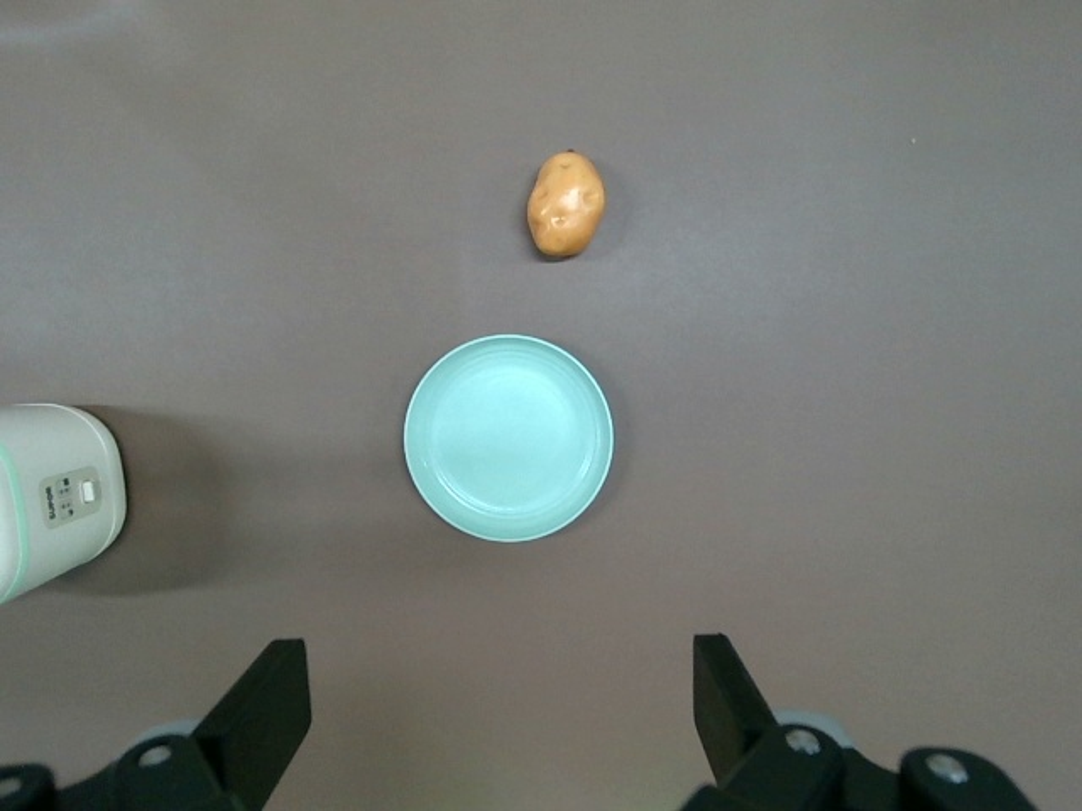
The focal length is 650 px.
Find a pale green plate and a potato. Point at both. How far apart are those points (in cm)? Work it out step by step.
Pale green plate: at (508, 436), depth ~ 62.9 cm
Potato: at (567, 205), depth ~ 56.6 cm
Gap in the image plane ~ 21.2 cm
Depth gap = 62.9 - 56.6 = 6.3 cm
Total distance = sqrt(gap in the image plane**2 + depth gap**2) = sqrt(21.2**2 + 6.3**2) = 22.1 cm
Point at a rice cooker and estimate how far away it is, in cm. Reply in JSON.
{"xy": [53, 499], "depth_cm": 53.6}
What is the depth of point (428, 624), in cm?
65.8
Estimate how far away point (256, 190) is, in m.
0.620
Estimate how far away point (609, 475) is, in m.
0.641
